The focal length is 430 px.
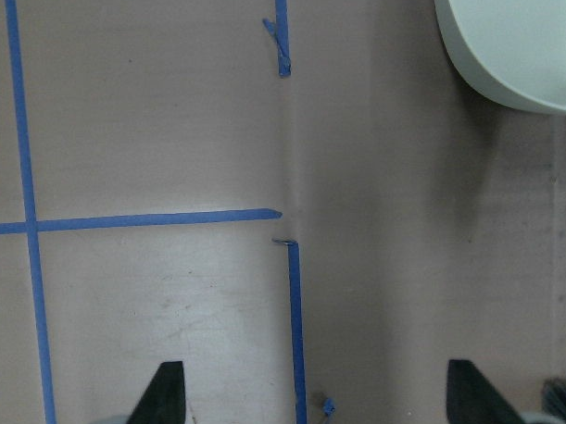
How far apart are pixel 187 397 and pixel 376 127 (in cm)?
30.9

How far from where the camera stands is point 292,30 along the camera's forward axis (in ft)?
1.257

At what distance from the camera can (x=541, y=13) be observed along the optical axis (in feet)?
1.236

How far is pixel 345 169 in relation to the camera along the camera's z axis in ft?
1.281

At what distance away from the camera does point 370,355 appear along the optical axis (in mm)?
401

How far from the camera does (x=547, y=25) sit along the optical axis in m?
0.377

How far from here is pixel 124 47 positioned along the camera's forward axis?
1.270 feet

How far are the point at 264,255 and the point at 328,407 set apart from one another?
156 millimetres

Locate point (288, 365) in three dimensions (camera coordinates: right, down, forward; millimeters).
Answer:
(5, 145, 404)

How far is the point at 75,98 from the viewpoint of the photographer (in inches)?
15.39

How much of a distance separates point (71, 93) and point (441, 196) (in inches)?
13.70

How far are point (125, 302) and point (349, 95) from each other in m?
0.281

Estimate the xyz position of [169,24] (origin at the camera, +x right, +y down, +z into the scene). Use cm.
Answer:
(-10.1, -16.7, 38.5)

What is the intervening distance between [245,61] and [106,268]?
22.9 cm

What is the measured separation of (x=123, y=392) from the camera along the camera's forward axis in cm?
40.9

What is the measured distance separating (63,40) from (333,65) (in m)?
0.243

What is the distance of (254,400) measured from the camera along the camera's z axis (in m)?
0.407

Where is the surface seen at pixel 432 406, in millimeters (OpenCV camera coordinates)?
(141, 185, 403)
